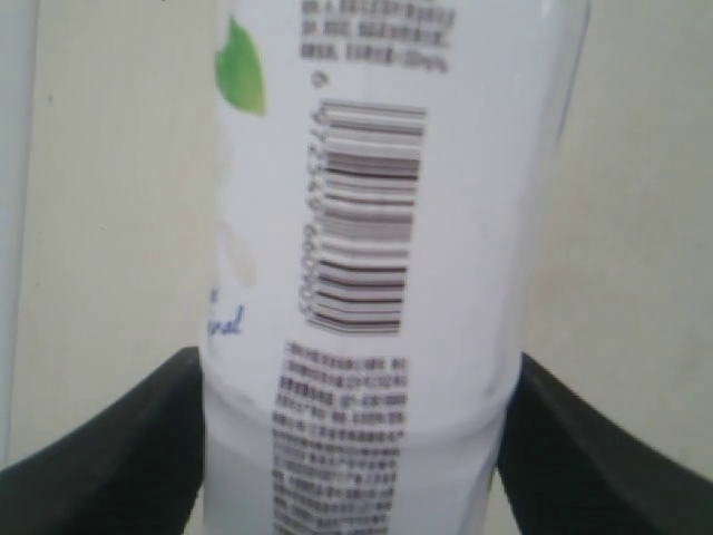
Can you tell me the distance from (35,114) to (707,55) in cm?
30.3

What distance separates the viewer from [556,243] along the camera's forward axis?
19.7cm

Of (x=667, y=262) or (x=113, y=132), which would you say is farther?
(x=113, y=132)

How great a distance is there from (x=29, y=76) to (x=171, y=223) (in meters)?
0.110

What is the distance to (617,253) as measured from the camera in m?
0.190

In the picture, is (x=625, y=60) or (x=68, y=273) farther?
(x=68, y=273)

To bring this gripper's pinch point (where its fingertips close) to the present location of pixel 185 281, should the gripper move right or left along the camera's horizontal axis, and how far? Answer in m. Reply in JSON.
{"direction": "left", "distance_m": 0.087}

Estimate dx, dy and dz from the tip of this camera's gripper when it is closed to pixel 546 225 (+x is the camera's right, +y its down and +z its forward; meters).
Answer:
(0.067, -0.038, 0.077)

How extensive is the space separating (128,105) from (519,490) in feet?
0.801

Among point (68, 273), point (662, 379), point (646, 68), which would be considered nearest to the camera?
point (646, 68)

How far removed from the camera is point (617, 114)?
17.9 centimetres

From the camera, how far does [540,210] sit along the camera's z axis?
19.6cm

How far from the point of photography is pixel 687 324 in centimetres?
18.7

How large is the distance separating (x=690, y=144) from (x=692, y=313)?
0.056m

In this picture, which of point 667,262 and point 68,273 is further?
point 68,273

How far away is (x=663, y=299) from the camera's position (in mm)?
188

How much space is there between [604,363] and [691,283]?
4.1cm

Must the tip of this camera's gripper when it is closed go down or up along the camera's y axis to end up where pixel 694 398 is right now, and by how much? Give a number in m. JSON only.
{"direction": "down", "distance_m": 0.022}

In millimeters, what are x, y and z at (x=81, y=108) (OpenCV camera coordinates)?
(-137, -67, 278)

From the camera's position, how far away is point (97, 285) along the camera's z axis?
1.008 ft

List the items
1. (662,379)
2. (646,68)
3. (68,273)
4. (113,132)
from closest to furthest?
1. (646,68)
2. (662,379)
3. (113,132)
4. (68,273)

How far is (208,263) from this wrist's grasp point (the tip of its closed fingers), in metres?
0.168

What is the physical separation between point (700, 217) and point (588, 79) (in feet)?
0.186

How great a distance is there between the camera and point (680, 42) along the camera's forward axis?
167 millimetres

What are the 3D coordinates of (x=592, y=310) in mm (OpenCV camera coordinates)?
(85, 24, 198)

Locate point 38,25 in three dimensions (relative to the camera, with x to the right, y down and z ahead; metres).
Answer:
(-0.158, -0.109, 0.276)

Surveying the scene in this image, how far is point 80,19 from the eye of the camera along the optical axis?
10.39 inches
